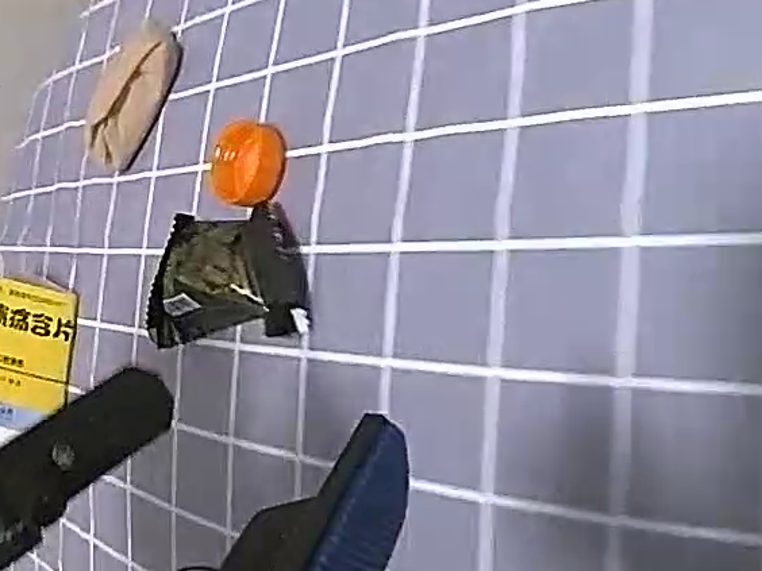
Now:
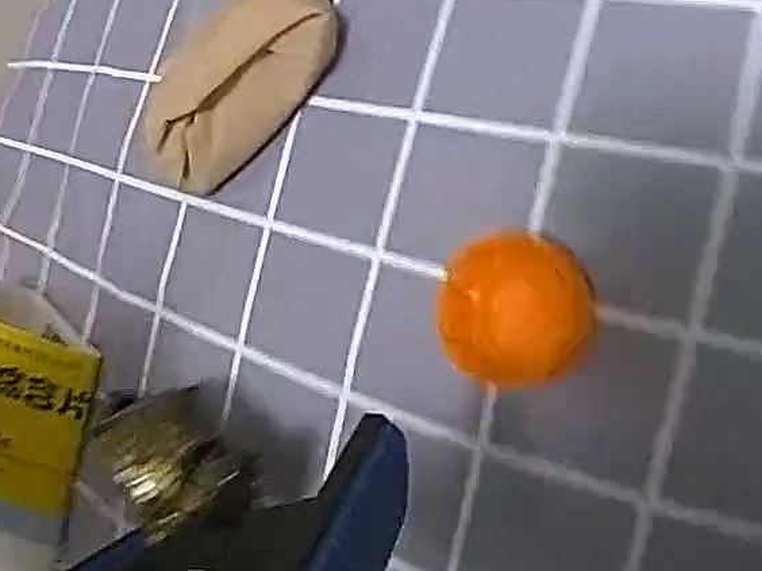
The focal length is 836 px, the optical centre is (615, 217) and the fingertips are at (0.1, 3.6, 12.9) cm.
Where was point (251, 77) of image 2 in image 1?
[133, 91]
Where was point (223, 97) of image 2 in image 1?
[120, 107]
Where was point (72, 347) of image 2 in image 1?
[59, 291]
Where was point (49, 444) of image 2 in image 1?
[49, 361]
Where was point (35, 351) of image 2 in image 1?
[36, 296]
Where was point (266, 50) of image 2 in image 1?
[138, 71]
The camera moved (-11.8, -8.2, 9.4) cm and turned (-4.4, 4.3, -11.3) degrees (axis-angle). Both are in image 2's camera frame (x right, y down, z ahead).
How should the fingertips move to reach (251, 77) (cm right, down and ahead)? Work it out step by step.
In image 1: (133, 91)
Lens distortion: too large to triangulate
Depth ≈ 19.3 cm
Right of the camera ≈ -9.1 cm
Down from the camera ≈ -3.5 cm
Offset = (right, down, depth) - fingertips = (-9.1, -3.5, 19.3) - (0.1, 3.6, 12.9) = (-9.2, -7.1, 6.4) cm
If I closed now, would that point be between the fingertips? no
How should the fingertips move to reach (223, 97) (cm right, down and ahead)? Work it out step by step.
In image 1: (120, 107)
Lens distortion: too large to triangulate
Depth ≈ 19.5 cm
Right of the camera ≈ -10.0 cm
Down from the camera ≈ -3.0 cm
Offset = (right, down, depth) - fingertips = (-10.0, -3.0, 19.5) - (0.1, 3.6, 12.9) = (-10.1, -6.6, 6.6) cm
If I closed now, would that point be between the fingertips? no
